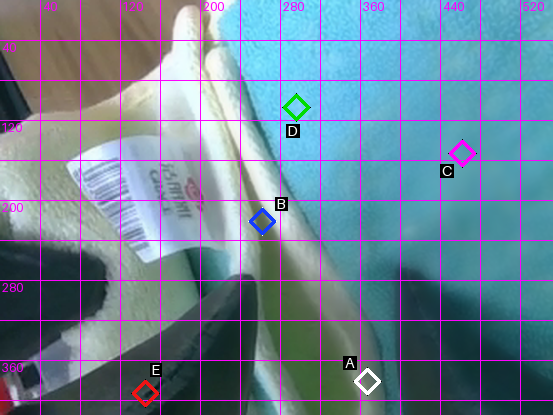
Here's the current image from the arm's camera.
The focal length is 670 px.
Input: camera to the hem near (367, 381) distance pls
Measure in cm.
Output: ~15.0 centimetres
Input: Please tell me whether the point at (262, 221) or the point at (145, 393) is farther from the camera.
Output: the point at (262, 221)
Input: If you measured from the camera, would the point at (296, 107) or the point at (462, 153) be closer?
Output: the point at (462, 153)
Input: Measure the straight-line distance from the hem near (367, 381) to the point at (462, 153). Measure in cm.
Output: ~6.3 centimetres
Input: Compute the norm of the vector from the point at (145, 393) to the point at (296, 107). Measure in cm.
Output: ~7.8 centimetres
